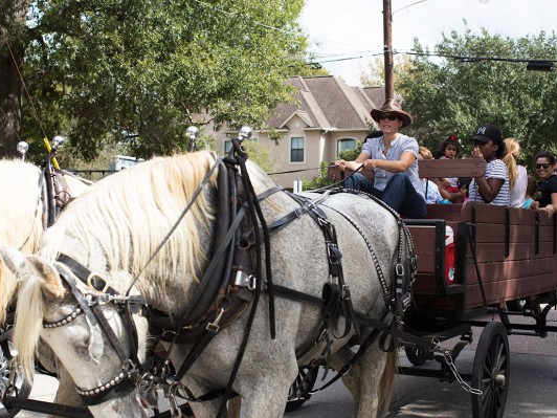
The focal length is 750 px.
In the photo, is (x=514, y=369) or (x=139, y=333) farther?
(x=514, y=369)

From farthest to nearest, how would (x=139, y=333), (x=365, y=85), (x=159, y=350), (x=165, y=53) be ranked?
(x=365, y=85)
(x=165, y=53)
(x=159, y=350)
(x=139, y=333)

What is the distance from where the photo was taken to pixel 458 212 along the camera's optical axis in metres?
5.75

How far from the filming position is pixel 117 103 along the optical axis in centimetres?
1554

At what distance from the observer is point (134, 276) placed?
10.0 feet

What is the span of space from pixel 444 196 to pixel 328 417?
277cm

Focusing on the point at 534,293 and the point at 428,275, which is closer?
the point at 428,275

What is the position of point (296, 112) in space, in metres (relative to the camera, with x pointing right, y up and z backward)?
(1.07, 5.64, -44.18)

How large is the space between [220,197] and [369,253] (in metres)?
1.29

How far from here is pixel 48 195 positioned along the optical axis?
4653 mm

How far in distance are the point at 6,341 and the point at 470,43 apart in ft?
85.8

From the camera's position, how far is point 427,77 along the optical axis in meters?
29.1

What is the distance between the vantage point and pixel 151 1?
14.4m

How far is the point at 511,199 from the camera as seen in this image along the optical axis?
7.48m

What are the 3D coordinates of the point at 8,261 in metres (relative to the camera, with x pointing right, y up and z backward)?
(-0.97, -0.19, -2.69)

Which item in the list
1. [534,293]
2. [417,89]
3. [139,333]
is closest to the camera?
[139,333]

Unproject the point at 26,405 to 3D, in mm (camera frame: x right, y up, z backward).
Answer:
(-1322, -1033, -3936)

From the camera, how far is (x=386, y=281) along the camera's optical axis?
454cm

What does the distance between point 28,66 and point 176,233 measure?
48.2 feet

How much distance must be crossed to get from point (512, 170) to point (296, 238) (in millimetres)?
4308

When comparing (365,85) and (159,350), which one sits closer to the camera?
(159,350)

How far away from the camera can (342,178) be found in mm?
5556

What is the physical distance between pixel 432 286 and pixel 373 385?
0.97 metres
